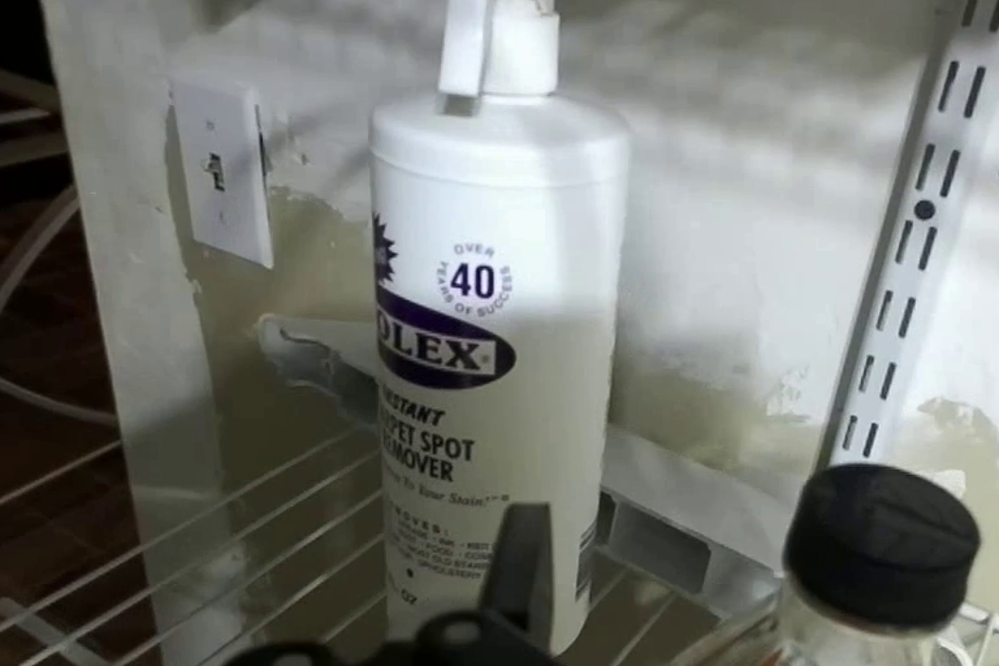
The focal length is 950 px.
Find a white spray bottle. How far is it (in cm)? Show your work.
Position in the image: (504, 238)
Endpoints: (377, 295), (615, 295)
Span in pixels = 615 - 377 = 238 px
Real span: about 7.4 cm
Distance = focal length * real span / span in pixels = 950 * 7.4 / 238 = 29.5 cm
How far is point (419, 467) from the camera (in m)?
0.316
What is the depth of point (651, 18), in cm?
43.3
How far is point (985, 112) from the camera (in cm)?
37.2
